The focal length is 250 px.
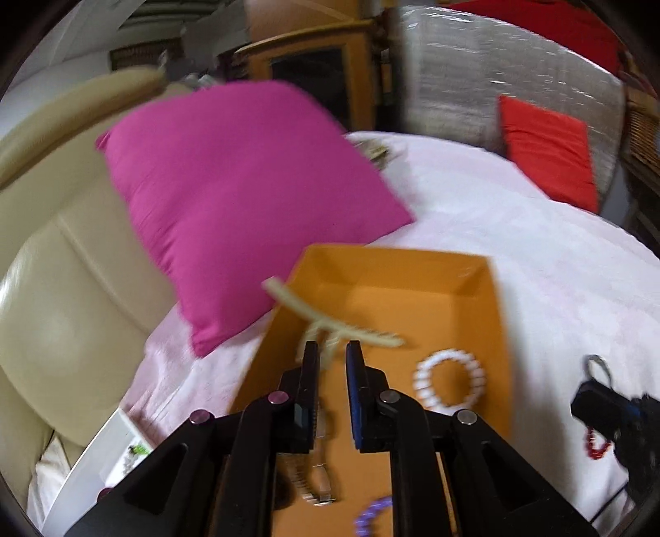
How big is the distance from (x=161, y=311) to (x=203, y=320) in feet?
0.285

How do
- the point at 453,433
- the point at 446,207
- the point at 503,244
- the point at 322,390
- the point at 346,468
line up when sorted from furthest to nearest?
the point at 446,207 → the point at 503,244 → the point at 322,390 → the point at 346,468 → the point at 453,433

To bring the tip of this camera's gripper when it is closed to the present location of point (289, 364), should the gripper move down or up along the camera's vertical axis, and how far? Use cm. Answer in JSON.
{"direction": "down", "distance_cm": 4.4}

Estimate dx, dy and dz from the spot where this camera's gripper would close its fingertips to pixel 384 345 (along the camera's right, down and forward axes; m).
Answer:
(0.049, 0.020, 0.087)

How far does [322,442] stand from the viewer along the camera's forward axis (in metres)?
0.182

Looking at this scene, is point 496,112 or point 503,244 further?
point 496,112

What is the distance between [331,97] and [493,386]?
852mm

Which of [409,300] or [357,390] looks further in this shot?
[409,300]

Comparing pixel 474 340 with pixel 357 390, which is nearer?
pixel 357 390

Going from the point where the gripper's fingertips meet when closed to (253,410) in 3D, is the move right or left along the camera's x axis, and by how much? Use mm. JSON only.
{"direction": "left", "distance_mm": 24}

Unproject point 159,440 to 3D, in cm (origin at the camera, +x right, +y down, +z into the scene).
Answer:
(-18.4, 16.9, 18.8)

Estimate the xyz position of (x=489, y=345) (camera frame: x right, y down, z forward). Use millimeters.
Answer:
(143, 55, 189)

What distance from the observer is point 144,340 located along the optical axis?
25.5cm

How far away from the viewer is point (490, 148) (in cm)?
72.8

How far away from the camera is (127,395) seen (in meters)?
0.220

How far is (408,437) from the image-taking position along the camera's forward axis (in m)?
0.059

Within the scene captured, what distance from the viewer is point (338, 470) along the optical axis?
6.40 inches

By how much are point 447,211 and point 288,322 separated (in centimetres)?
39.5

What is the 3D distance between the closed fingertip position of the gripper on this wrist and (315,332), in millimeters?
87

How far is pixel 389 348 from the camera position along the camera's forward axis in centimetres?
23.7

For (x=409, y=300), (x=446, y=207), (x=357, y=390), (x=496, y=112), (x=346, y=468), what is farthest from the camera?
(x=496, y=112)

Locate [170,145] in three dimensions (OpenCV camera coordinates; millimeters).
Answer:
(-181, -158, 215)

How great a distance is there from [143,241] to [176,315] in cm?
10.6

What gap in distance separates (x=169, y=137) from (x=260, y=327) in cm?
25.5

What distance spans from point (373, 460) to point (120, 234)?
1.240ft

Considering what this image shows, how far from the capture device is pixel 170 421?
0.674ft

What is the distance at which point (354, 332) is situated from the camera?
21.6 cm
